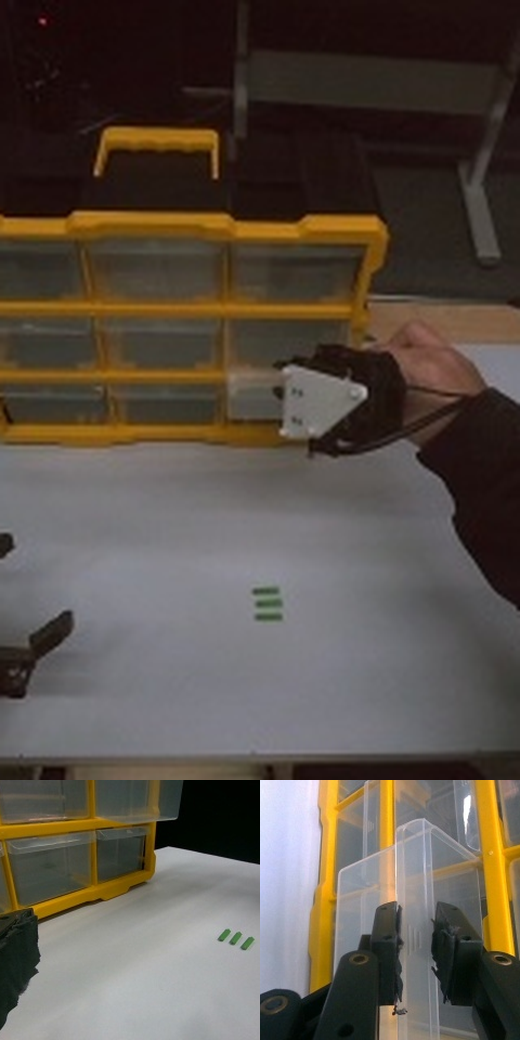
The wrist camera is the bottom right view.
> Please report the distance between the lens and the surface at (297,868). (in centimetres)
Approx. 27.5 centimetres
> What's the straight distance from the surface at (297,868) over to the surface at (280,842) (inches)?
Approx. 1.3 inches
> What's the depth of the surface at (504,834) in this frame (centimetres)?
Approx. 15.4 centimetres
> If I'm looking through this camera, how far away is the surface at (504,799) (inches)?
Approx. 6.2 inches
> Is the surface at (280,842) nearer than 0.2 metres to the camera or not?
No
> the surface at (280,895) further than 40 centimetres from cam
No
